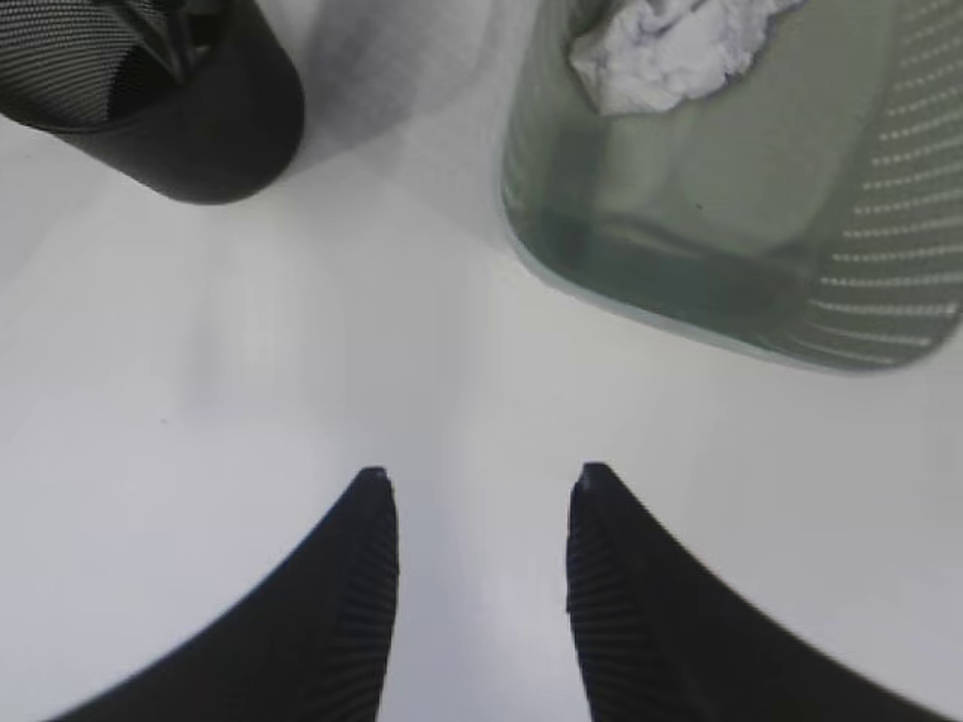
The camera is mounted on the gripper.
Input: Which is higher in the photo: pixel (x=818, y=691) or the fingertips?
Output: In the photo, the fingertips appear higher than pixel (x=818, y=691).
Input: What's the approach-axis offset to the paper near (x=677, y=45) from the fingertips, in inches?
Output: Something like 7.8 inches.
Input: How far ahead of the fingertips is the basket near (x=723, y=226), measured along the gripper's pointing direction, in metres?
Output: The basket near (x=723, y=226) is 0.197 metres ahead.
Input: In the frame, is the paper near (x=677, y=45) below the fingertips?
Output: No.
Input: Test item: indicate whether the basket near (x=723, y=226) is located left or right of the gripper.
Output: Pretty sure it's right.
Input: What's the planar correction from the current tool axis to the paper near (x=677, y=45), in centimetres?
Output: Shift 7.9 centimetres right and 5.6 centimetres up.
